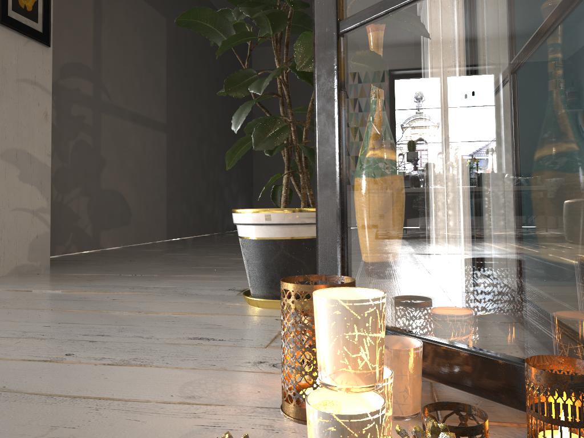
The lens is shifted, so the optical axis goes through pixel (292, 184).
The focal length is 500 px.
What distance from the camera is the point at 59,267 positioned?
270 centimetres

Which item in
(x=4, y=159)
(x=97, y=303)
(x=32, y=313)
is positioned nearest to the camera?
(x=32, y=313)

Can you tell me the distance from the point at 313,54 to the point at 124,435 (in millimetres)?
792

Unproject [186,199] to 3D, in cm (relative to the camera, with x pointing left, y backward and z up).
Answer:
(117, -558, -16)

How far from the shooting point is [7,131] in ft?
7.89

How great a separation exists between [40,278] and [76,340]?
1311 mm

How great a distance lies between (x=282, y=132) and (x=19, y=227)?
1666mm

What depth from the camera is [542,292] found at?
675 millimetres

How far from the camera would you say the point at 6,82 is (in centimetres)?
241

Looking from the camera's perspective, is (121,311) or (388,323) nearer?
(388,323)

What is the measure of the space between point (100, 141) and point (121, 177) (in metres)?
0.41

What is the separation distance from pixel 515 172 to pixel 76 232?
11.4 feet

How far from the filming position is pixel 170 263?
2840 millimetres

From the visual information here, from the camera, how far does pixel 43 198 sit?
265 centimetres

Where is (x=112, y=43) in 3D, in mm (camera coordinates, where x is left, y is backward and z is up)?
(1482, -4156, 1160)

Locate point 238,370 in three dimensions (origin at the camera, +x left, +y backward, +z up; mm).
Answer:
(96, -913, -337)

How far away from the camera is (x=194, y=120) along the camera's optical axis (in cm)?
586

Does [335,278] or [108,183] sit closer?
[335,278]

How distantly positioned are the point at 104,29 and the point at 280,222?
3286mm

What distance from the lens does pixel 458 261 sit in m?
0.79

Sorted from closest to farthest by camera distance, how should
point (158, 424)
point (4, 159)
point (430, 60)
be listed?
point (158, 424) < point (430, 60) < point (4, 159)

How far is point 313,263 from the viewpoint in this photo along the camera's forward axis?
1.49 meters
